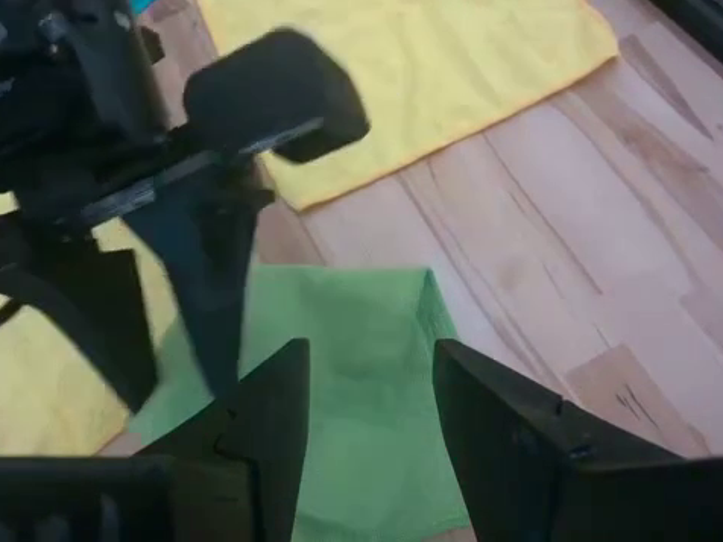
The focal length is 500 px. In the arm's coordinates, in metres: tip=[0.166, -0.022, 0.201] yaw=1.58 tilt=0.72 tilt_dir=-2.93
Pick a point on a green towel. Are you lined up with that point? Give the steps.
Green towel: at (378, 491)
Where the gripper would land if lowered straight down: (401, 416)
Gap right in the image ≈ -0.015 m
Gap up in the image ≈ -0.044 m
Image right, in the arm's axes = (cos(yaw), sin(yaw)) = (cos(1.58), sin(1.58)) = (-0.009, 1.000)
Image up, in the arm's axes = (-sin(yaw), cos(yaw)) = (-1.000, -0.009)
Move = gap right × image right + gap up × image up = -0.015 × (-0.009, 1.000) + (-0.044) × (-1.000, -0.009) = (0.044, -0.015) m
Goal = tip + move = (0.166, -0.022) + (0.044, -0.015) = (0.210, -0.037) m
Length of the move = √(0.044² + (-0.015)²) = 0.046 m
Lined up (within 0.02 m)? 0.046 ≥ 0.02, so no
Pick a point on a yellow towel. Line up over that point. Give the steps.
Yellow towel: at (453, 58)
Where the gripper would land if lowered straight down: (401, 416)
Gap right in the image ≈ 0.056 m
Gap up in the image ≈ 0.279 m
Image right, in the arm's axes = (cos(yaw), sin(yaw)) = (cos(1.58), sin(1.58)) = (-0.009, 1.000)
Image up, in the arm's axes = (-sin(yaw), cos(yaw)) = (-1.000, -0.009)
Move = gap right × image right + gap up × image up = 0.056 × (-0.009, 1.000) + 0.279 × (-1.000, -0.009) = (-0.280, 0.053) m
Goal = tip + move = (0.166, -0.022) + (-0.280, 0.053) = (-0.114, 0.031) m
Length of the move = √((-0.280)² + 0.053²) = 0.285 m
Lined up before moving (within 0.02 m)? 0.285 ≥ 0.02, so no
